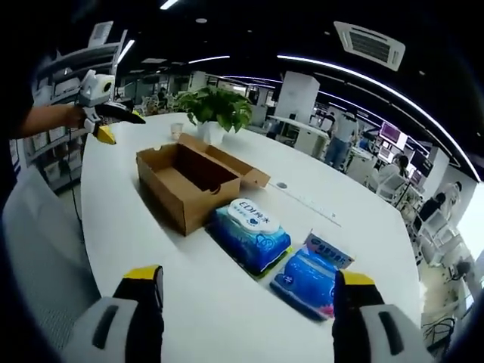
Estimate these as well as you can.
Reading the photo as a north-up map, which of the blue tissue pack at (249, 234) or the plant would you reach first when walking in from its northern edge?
the plant
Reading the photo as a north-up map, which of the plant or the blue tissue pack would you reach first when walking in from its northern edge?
the plant
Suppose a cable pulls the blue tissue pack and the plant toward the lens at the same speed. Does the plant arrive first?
no
